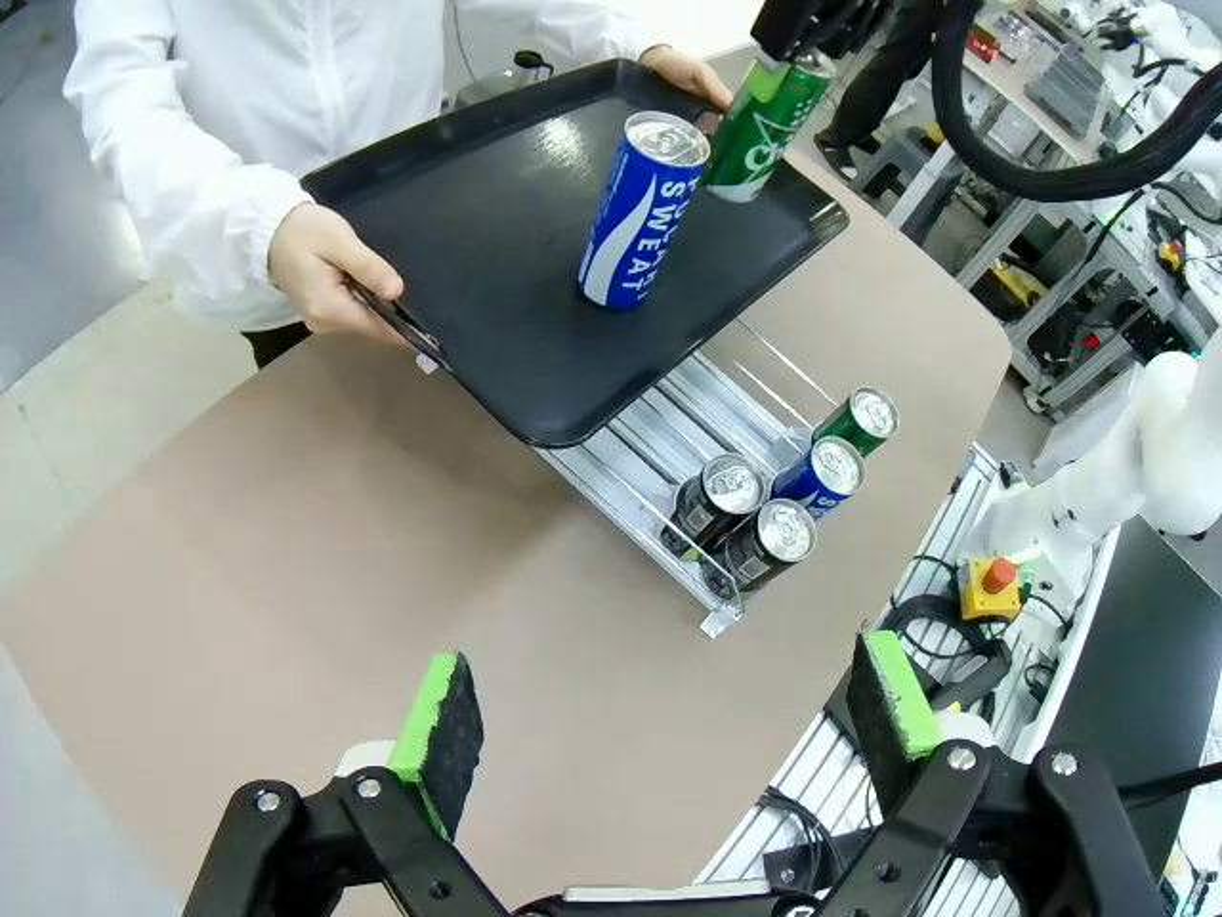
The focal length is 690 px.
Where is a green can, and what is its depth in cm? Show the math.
Location: (867, 419)
Opposite edges: (838, 406), (877, 446)
Span in the image = sqrt((877 - 838)^2 + (446 - 406)^2) = 56 px
Real span ≈ 4.8 cm
Depth = focal length * real span / span in the image = 690 * 4.8 / 56 = 59.1 cm
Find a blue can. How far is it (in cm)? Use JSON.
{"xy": [663, 151], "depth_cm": 40.2}
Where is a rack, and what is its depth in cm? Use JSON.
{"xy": [753, 405], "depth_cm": 71.5}
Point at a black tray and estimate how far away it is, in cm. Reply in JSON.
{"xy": [478, 199], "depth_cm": 51.6}
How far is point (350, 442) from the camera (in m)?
0.59
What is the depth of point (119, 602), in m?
0.47
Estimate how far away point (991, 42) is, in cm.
126.9
